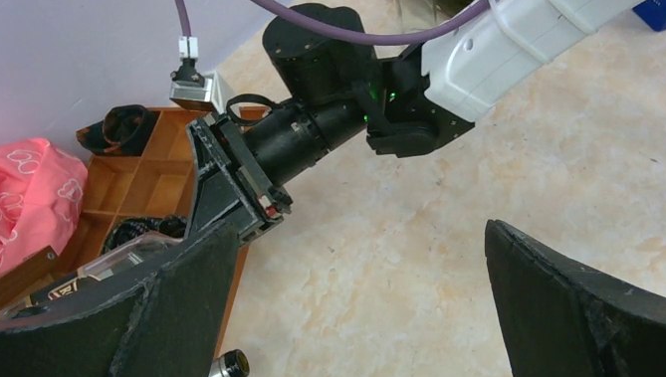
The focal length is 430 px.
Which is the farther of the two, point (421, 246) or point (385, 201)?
point (385, 201)

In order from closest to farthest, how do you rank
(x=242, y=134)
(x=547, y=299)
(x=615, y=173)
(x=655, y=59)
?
(x=547, y=299) < (x=242, y=134) < (x=615, y=173) < (x=655, y=59)

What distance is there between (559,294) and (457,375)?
0.38 meters

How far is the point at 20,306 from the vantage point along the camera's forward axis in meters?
0.36

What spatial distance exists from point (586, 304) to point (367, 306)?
41.1cm

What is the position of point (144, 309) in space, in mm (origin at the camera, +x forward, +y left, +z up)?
(88, 37, -24)

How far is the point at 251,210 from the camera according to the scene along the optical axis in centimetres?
34.2

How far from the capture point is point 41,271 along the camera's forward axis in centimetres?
39.8

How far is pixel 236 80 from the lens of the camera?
70.8 centimetres

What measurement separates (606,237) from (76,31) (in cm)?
69.7

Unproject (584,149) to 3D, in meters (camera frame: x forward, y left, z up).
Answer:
(0.496, -0.303, 0.047)

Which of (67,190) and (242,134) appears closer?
(242,134)

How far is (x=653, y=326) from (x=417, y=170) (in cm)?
48.6

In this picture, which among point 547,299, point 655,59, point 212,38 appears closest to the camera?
point 547,299

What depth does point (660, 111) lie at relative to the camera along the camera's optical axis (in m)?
0.49

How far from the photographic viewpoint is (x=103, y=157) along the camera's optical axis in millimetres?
627

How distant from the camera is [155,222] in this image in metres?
0.53

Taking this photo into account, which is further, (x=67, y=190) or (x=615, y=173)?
(x=67, y=190)

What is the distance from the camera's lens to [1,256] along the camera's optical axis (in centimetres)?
52.5

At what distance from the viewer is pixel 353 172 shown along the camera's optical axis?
22.22 inches

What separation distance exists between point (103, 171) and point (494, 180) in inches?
21.41

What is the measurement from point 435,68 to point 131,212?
1.527 ft

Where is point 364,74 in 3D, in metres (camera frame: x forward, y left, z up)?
(0.316, -0.024, 0.085)
